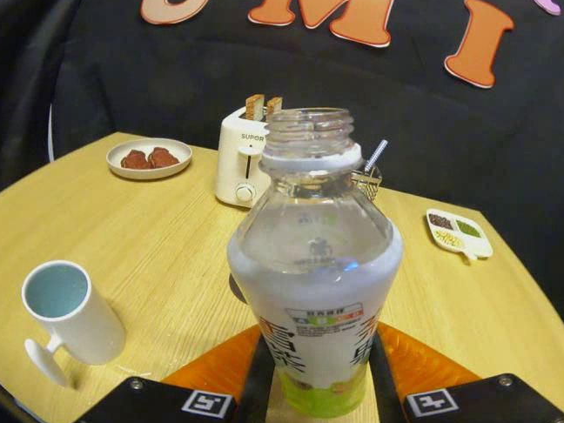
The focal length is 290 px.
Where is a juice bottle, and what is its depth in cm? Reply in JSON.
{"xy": [315, 266], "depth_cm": 7.8}
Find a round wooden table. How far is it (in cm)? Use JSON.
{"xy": [141, 241], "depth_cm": 33.3}
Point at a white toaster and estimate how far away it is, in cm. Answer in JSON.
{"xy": [240, 166], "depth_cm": 43.0}
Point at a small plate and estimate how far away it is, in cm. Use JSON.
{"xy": [150, 159], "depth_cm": 53.4}
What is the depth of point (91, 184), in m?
0.43
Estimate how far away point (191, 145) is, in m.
0.72
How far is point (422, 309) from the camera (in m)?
0.34
